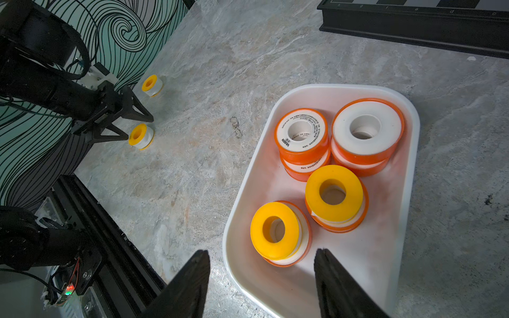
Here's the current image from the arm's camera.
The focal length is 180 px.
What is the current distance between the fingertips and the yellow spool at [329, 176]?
13.5 centimetres
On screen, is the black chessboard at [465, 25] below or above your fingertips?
Above
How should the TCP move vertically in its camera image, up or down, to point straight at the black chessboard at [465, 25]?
Up
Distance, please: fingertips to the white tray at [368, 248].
16.7 centimetres
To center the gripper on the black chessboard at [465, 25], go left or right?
Right
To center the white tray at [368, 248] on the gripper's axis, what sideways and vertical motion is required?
Right: 12.2 centimetres, then down: 8.7 centimetres
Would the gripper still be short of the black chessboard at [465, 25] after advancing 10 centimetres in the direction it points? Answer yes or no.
Yes
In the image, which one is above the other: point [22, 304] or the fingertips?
The fingertips
